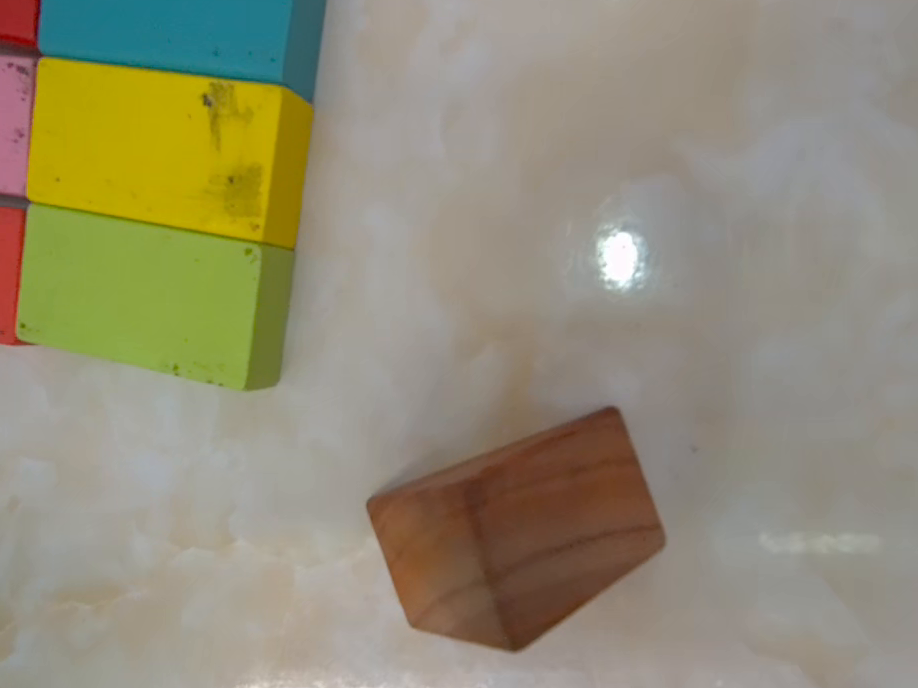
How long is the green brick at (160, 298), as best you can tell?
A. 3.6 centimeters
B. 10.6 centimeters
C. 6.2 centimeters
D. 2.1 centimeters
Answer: C
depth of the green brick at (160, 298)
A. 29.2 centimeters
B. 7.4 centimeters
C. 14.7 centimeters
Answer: C
